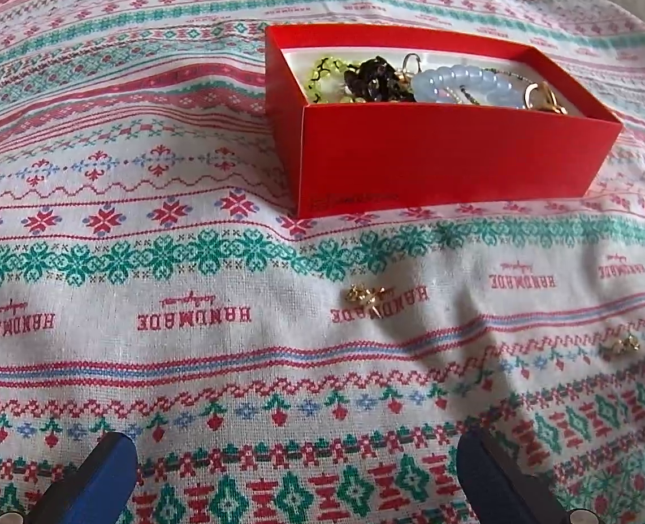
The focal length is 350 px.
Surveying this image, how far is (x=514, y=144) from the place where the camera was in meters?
0.181

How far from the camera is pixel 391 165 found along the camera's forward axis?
6.97 inches

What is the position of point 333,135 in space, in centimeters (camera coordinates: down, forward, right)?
(-5.0, 15.9, 0.5)

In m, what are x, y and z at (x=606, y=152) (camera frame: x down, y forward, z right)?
(-0.069, 0.196, 0.166)

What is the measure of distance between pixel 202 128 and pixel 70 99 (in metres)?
0.101

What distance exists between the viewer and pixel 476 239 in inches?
7.09

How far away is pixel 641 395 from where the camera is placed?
0.141 m

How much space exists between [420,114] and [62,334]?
0.162m

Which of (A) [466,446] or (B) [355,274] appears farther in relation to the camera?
(B) [355,274]

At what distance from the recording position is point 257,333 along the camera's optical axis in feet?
0.468

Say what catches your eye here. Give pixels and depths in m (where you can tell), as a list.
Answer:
- red box (445, 156): 0.179 m
- pale blue bead bracelet (468, 83)

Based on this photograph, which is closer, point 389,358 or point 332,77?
point 389,358

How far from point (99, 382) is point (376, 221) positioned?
5.22 inches

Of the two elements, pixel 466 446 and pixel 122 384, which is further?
pixel 122 384

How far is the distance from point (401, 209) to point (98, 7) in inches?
14.77

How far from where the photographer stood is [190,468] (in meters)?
0.108

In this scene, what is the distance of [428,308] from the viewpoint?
6.20 inches

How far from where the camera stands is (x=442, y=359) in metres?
0.145
